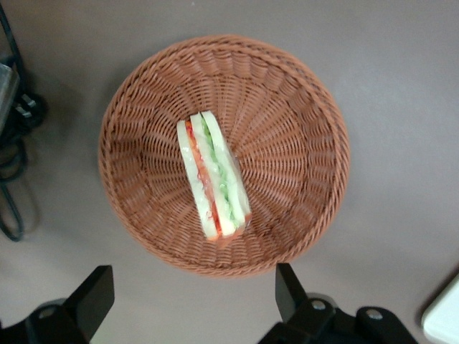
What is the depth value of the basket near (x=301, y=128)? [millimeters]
About 349 mm
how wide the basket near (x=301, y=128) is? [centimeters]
About 29 cm
